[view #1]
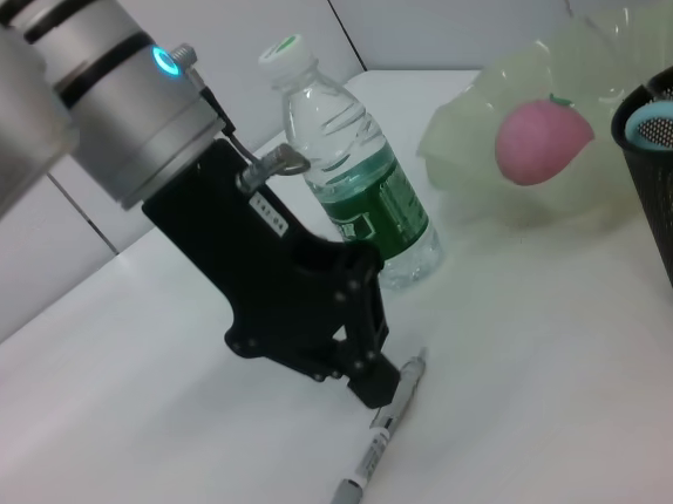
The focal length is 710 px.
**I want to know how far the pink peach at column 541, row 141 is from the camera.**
I'd say 45.7 centimetres.

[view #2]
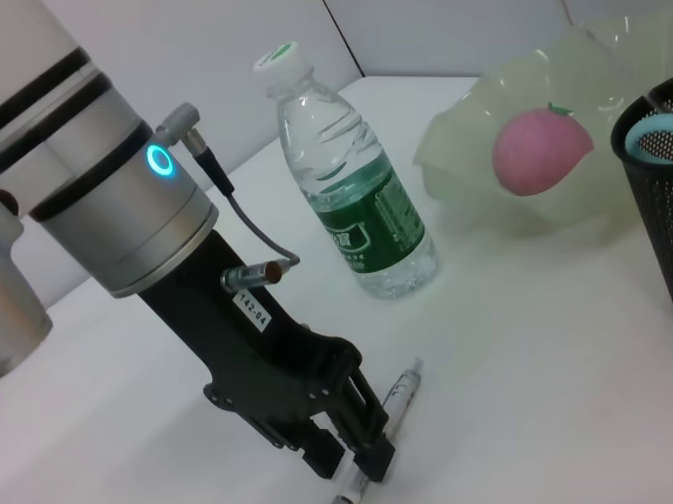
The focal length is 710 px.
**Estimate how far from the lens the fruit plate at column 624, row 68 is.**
52.0 centimetres.

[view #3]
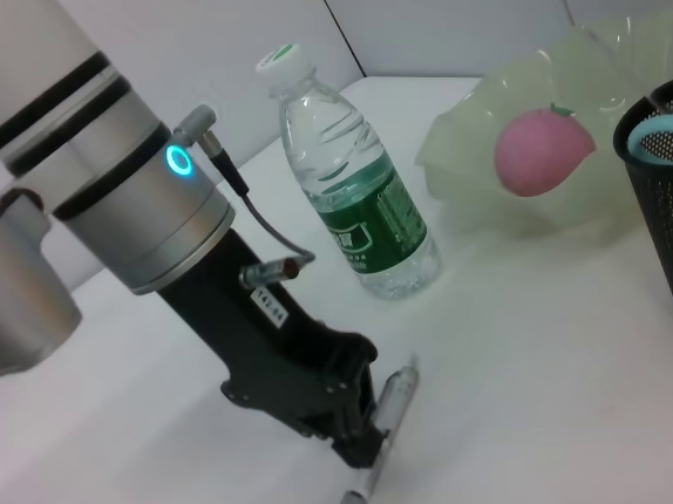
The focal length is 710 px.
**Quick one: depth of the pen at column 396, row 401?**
About 40.6 centimetres.

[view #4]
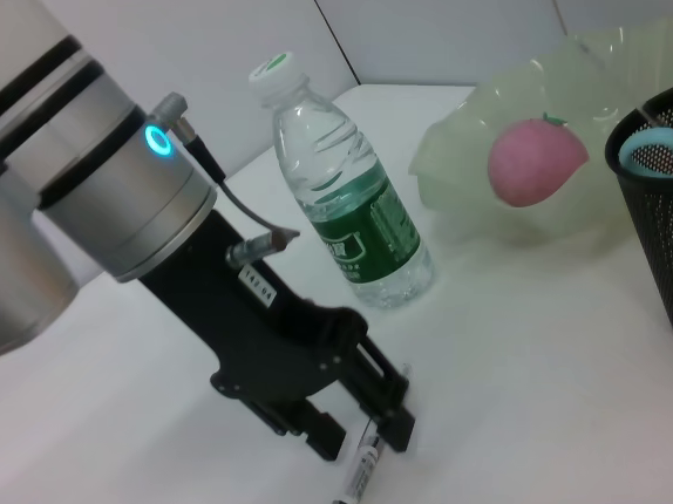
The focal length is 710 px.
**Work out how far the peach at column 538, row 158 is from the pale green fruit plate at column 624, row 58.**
Roughly 13.2 centimetres in a straight line.

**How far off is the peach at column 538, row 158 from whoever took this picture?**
Its depth is about 45.1 centimetres.

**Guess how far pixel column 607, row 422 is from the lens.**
Roughly 33.0 centimetres.

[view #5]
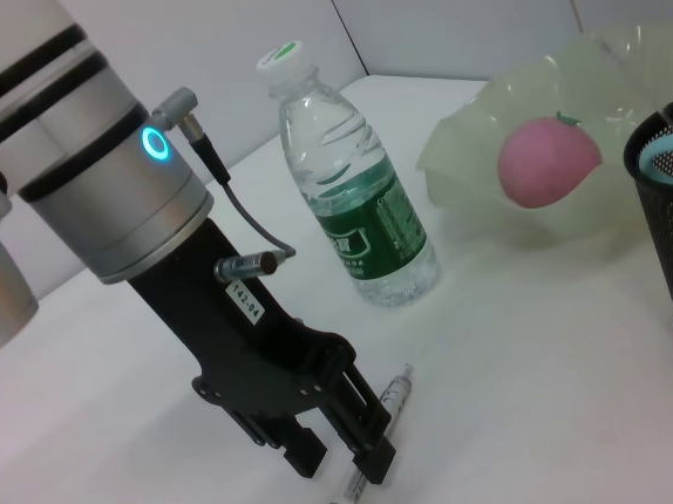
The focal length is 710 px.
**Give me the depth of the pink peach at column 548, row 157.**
Looks like 44.0 centimetres.

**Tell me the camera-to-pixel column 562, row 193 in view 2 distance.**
About 40.5 centimetres from the camera.

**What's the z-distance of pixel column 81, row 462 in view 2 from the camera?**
Its depth is about 53.1 centimetres.

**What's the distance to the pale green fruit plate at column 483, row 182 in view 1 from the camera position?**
The depth is 45.6 centimetres.

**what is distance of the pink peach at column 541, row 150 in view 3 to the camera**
It's roughly 45.1 centimetres from the lens.

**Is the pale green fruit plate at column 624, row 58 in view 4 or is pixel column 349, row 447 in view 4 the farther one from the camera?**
It would be the pale green fruit plate at column 624, row 58 in view 4.

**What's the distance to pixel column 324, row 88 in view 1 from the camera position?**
Maybe 43.9 centimetres.

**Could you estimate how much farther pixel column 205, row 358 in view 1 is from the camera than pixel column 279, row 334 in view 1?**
23.7 centimetres farther.

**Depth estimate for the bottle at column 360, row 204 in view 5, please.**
That's 43.2 centimetres.

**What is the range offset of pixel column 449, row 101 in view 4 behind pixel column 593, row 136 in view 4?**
It's 21.2 centimetres farther away.

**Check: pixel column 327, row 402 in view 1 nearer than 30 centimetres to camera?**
Nope

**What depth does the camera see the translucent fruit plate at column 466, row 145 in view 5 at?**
53.3 centimetres or so.

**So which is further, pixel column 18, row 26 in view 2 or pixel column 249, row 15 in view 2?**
My answer is pixel column 249, row 15 in view 2.

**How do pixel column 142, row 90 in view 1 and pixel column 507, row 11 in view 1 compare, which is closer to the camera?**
Pixel column 142, row 90 in view 1 sits closer.

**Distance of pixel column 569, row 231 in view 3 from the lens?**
Close to 45.6 centimetres.

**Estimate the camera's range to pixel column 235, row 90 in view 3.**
About 88.3 centimetres.

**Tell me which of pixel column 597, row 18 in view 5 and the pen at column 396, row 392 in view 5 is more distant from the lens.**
Pixel column 597, row 18 in view 5 lies farther out.

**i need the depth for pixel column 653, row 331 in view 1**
Roughly 35.5 centimetres from the viewpoint.

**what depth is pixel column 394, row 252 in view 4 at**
It's roughly 46.1 centimetres from the lens.

